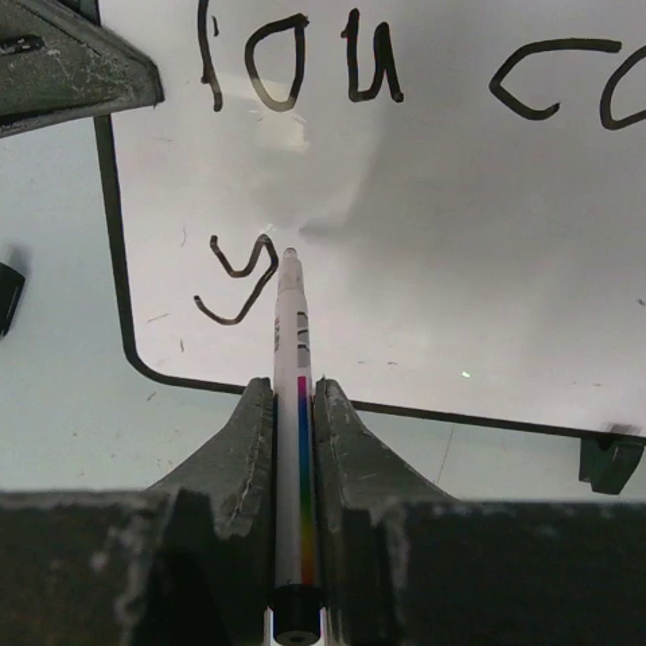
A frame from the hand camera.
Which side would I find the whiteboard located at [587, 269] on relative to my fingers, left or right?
right

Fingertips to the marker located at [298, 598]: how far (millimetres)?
67 millimetres

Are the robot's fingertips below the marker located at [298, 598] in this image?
no

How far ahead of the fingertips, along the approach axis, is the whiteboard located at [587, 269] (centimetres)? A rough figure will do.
7 centimetres

